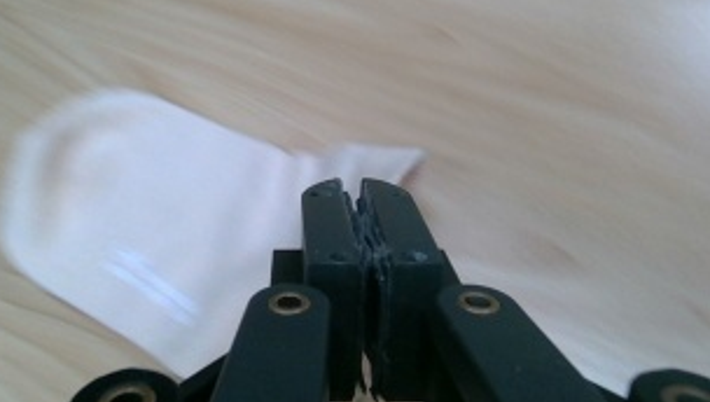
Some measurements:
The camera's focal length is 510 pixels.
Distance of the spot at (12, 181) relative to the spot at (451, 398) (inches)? Straight line: 8.1 inches.
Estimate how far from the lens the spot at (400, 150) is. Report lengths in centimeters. Close to 17.5 centimeters.
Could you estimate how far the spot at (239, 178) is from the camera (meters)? About 0.181 meters from the camera.
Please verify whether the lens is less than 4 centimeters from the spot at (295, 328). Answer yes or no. No
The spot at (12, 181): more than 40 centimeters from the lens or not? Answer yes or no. No
